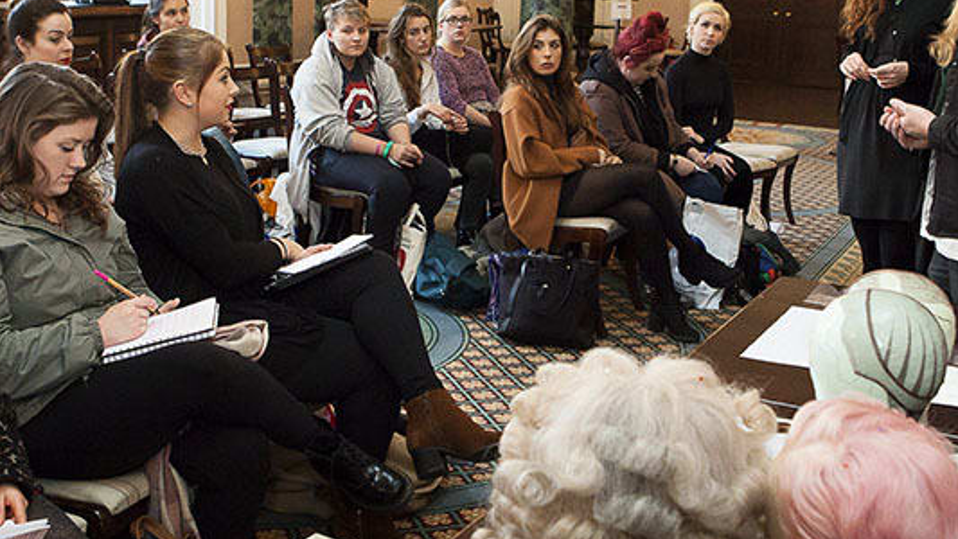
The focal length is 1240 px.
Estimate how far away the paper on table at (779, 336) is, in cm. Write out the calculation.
Endpoints: (741, 353), (809, 367)
True span ≈ 14.9 cm
Span in pixels = sqrt((809 - 741)^2 + (367 - 353)^2) = 69 px
Depth = focal length * true span / span in pixels = 1240 * 14.9 / 69 = 267.8 cm
